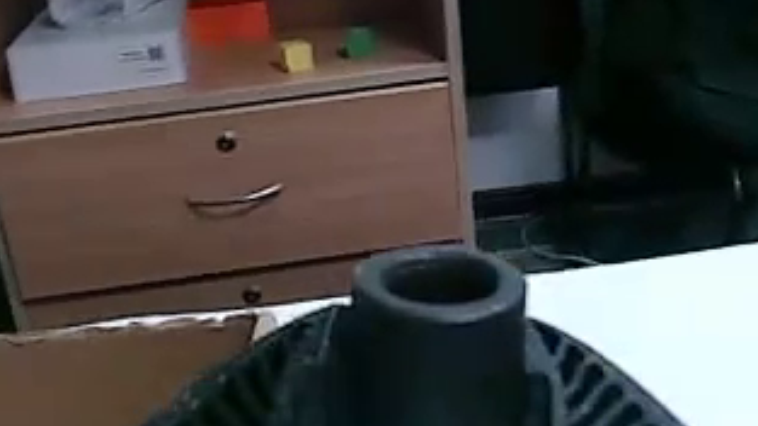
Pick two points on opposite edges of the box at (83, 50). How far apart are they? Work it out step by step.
Physical size: about 15.3 cm
Opposite edges: (9, 60), (182, 38)
Size in pixels = sqrt((182 - 9)^2 + (60 - 38)^2) = 174 px
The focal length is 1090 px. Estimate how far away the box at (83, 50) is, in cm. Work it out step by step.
Depth = focal length * physical size / size in pixels = 1090 * 15.3 / 174 = 95.8 cm
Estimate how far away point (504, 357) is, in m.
0.12
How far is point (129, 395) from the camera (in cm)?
33.6
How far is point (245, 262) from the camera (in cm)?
101.7
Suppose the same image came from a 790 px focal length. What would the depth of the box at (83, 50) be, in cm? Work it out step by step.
Depth = focal length * physical size / size in pixels = 790 * 15.3 / 174 = 69.5 cm
